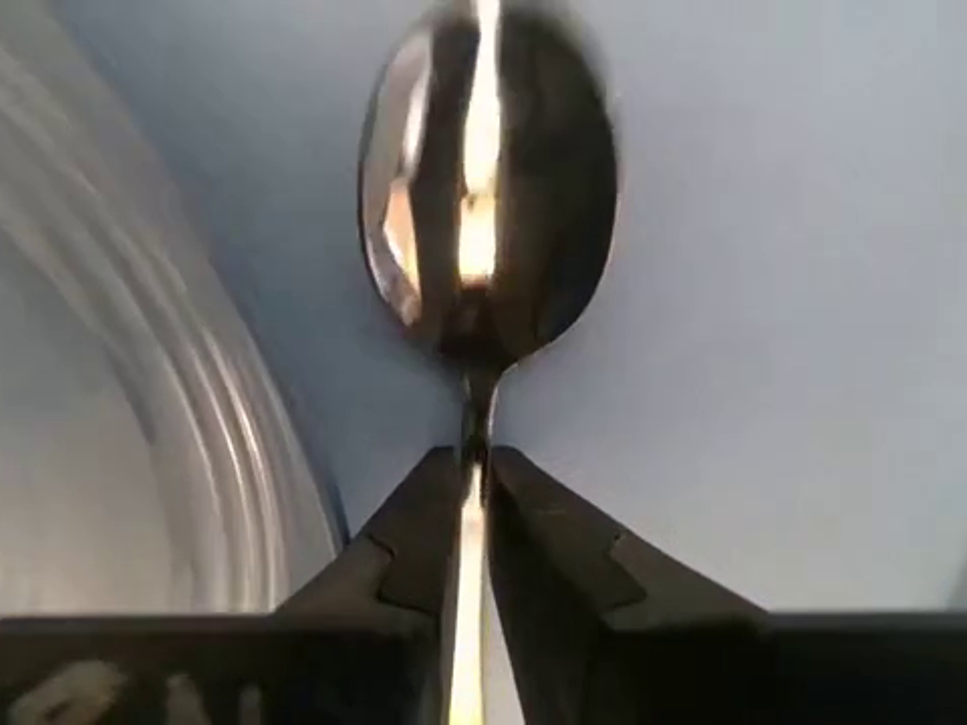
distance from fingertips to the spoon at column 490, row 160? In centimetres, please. 5.0 cm
